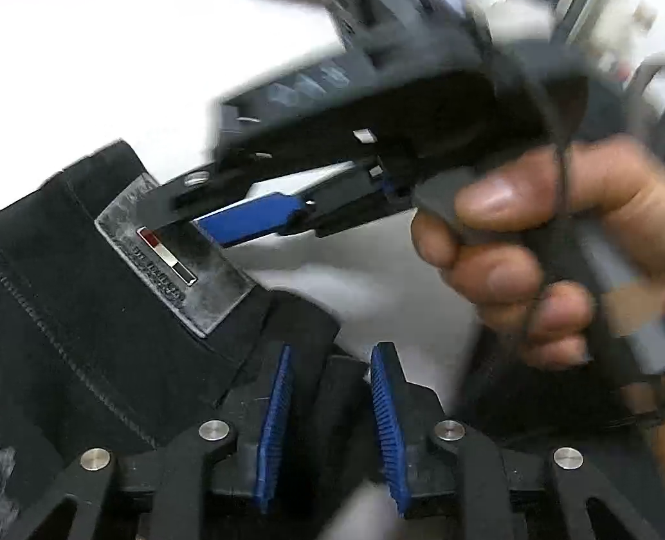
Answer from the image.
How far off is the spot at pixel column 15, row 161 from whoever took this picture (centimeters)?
24.1 cm.
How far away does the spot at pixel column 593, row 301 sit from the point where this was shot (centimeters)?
10.7 cm.
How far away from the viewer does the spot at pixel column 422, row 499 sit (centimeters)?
6.5 cm.
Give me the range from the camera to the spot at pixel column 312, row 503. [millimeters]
154 mm.
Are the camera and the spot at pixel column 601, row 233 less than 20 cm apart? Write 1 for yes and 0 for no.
1
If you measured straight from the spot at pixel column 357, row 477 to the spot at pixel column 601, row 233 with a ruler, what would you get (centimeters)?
14.6 cm.
